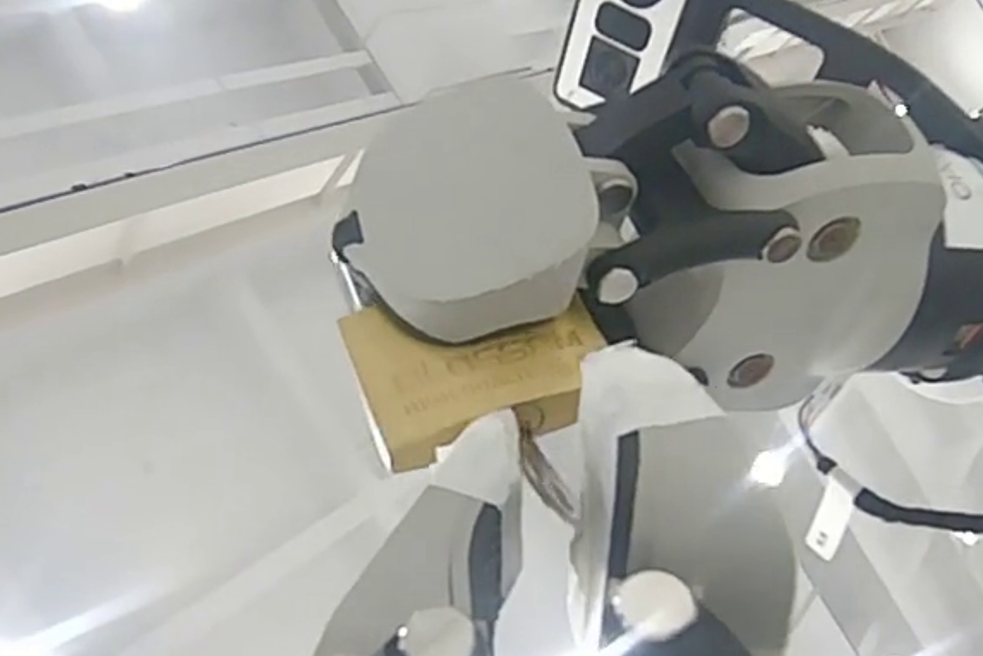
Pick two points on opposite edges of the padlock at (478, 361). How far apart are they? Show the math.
Actual span ≈ 4.3 cm
Opposite edges: (361, 395), (596, 328)
Span in the image = √((596 - 361)² + (395 - 328)²) = 244 px
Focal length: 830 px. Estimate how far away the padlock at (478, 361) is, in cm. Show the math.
Distance from the camera = focal length · actual span / span in the image = 830 · 4.3 / 244 = 14.6 cm
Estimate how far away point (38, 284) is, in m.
3.015
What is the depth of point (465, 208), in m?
0.146
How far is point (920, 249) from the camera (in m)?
0.173
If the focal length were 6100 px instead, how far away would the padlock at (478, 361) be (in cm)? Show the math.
Distance from the camera = focal length · actual span / span in the image = 6100 · 4.3 / 244 = 107.5 cm
